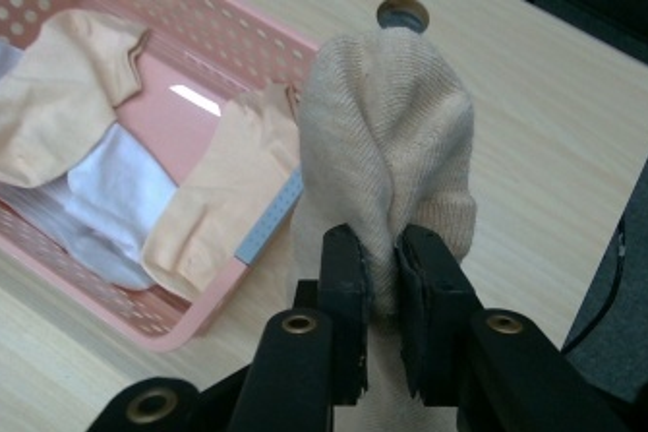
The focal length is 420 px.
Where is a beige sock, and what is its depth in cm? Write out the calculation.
Location: (41, 119)
Edge pixels: (18, 66), (102, 135)
Size in the image = sqrt((102 - 18)^2 + (135 - 66)^2) = 109 px
True size ≈ 8.0 cm
Distance = focal length * true size / size in the image = 420 * 8.0 / 109 = 30.8 cm
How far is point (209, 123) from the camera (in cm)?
34.5
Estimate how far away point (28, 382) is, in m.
0.285
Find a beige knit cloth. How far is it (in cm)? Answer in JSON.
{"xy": [385, 111], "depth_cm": 9.9}
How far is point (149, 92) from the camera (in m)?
0.350
